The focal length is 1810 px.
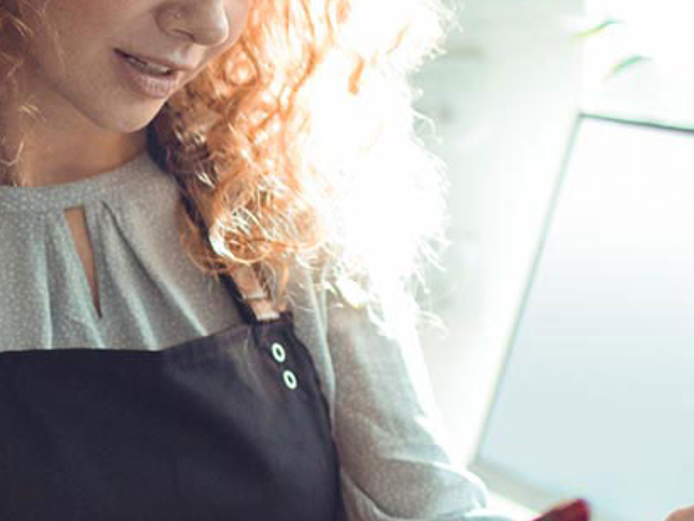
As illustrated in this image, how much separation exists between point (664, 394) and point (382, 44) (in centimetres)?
42

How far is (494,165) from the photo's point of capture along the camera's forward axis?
6.56ft

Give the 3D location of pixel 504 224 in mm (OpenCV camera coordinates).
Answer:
(167, -39, 2017)

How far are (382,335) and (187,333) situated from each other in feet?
0.51

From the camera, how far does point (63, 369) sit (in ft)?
3.91

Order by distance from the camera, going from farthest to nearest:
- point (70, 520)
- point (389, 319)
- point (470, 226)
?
point (470, 226) > point (389, 319) > point (70, 520)

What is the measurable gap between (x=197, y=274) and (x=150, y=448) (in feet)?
0.52

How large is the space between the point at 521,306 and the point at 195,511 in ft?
2.20

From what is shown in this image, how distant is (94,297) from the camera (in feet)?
4.12

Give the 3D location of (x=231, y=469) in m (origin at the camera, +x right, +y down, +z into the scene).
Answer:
(-0.08, 0.14, 1.23)

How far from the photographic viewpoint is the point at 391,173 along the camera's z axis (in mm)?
1444

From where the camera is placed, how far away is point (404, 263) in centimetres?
144

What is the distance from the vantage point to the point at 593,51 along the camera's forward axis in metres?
2.06

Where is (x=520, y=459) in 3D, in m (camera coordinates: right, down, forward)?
(0.16, 0.19, 1.77)

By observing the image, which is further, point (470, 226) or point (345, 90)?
point (470, 226)

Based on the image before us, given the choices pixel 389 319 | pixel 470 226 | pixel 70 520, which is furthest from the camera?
pixel 470 226

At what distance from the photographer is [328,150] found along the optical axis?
1398 mm

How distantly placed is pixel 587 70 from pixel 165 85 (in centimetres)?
94

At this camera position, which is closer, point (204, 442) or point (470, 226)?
point (204, 442)

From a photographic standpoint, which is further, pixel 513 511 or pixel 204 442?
pixel 513 511

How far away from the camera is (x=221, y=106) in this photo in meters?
1.36

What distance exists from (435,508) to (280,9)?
39 centimetres

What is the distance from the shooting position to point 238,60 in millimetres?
1368
